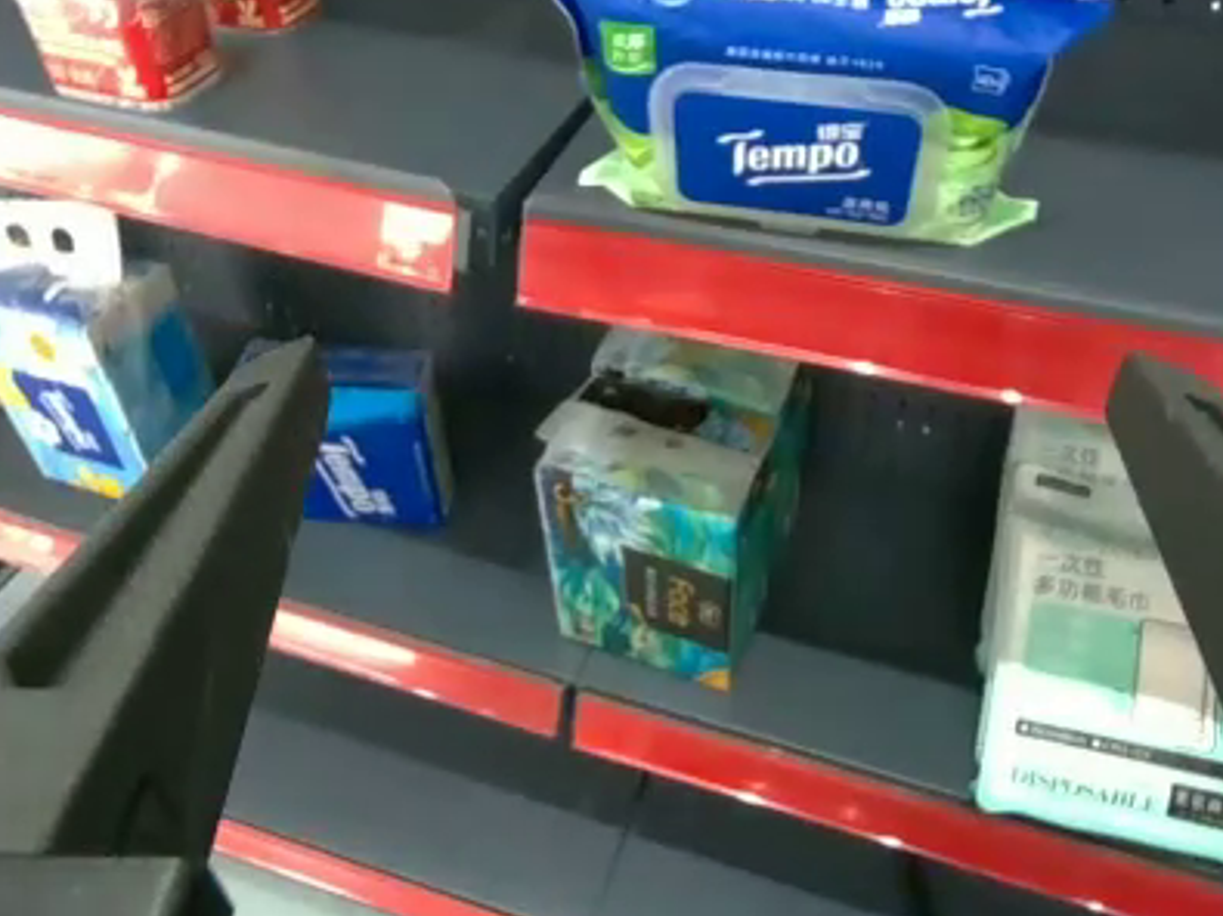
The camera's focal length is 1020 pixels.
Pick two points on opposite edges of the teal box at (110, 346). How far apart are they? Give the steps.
Real size ≈ 15.1 cm
Opposite edges: (4, 404), (178, 310)
Apparent size = sqrt((178 - 4)^2 + (404 - 310)^2) = 198 px
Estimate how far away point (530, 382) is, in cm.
87.5
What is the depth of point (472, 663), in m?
0.690
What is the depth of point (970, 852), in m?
0.632
